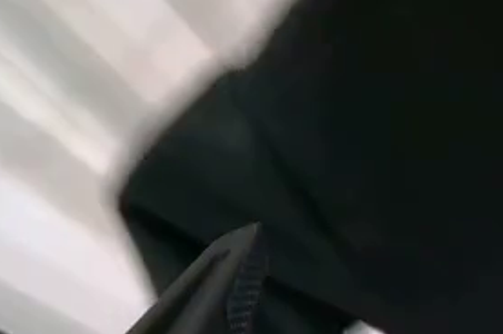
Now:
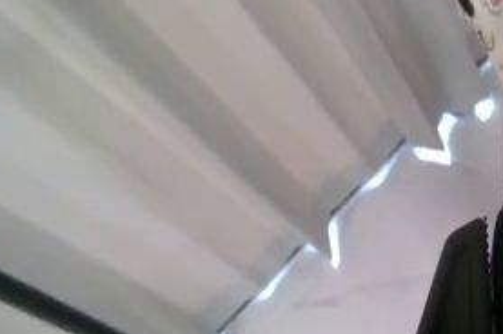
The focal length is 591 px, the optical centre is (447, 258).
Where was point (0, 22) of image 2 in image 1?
[24, 119]
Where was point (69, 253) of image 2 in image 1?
[80, 328]
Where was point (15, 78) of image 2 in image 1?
[35, 168]
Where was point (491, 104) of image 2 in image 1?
hidden
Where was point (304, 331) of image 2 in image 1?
out of view
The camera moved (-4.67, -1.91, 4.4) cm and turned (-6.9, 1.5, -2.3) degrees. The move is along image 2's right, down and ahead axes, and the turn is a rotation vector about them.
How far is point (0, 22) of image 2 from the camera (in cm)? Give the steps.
Same point in image 1: (24, 119)
Lens distortion: too large to triangulate
Depth ≈ 88.1 cm
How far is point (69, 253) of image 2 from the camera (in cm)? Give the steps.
Same point in image 1: (80, 328)
Lens distortion: too large to triangulate
Depth ≈ 115.3 cm
